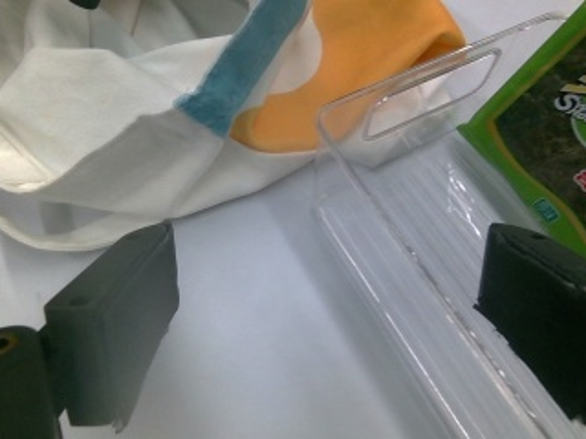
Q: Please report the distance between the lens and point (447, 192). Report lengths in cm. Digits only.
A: 24.1
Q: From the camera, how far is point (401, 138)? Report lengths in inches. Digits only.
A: 9.6
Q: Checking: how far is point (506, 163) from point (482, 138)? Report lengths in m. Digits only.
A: 0.021
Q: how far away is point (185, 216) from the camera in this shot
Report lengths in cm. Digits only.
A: 23.7
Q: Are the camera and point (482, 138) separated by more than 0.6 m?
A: no
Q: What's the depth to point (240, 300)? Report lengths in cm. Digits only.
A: 21.3
